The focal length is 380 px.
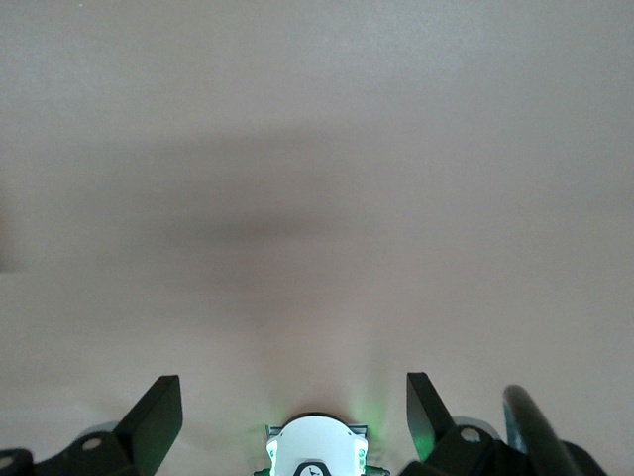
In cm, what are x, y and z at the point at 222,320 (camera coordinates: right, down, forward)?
(-15.8, 13.2, 62.3)

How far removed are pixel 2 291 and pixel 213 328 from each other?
346mm

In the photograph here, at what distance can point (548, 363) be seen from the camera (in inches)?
24.99

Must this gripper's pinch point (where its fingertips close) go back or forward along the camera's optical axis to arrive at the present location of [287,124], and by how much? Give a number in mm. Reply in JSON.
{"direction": "forward", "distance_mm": 335}

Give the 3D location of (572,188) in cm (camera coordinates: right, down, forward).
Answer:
(34.5, -6.9, 51.8)

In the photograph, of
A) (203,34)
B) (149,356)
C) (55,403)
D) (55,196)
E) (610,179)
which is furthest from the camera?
(55,403)

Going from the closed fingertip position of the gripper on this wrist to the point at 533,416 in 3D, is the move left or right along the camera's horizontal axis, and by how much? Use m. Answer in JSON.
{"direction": "right", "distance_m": 0.075}

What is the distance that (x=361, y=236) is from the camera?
0.557 meters

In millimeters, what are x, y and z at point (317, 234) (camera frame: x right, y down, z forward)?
(-3, -7, 558)

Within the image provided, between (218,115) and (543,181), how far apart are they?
44.3 cm

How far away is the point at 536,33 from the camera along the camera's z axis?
448 mm

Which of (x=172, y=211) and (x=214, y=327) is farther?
(x=214, y=327)

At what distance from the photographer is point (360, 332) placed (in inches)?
24.54

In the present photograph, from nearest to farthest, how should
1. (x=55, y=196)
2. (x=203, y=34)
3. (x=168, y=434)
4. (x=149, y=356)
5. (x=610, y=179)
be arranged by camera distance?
(x=168, y=434) → (x=203, y=34) → (x=610, y=179) → (x=55, y=196) → (x=149, y=356)

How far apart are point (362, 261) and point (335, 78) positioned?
0.838ft

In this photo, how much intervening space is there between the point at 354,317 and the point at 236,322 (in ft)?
0.628

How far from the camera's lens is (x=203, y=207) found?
54.8 cm

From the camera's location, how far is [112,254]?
0.582m

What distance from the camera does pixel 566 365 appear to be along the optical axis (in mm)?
635

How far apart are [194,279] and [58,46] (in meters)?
0.351

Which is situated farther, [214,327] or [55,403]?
[55,403]

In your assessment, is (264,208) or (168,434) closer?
(168,434)

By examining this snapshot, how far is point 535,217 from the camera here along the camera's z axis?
0.536 metres

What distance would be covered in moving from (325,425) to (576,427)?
0.455 metres

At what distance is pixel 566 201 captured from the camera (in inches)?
20.69

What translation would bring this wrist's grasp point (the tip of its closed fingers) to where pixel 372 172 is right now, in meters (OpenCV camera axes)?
(0.083, -0.151, 0.356)

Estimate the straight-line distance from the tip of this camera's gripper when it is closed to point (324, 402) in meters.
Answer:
0.572
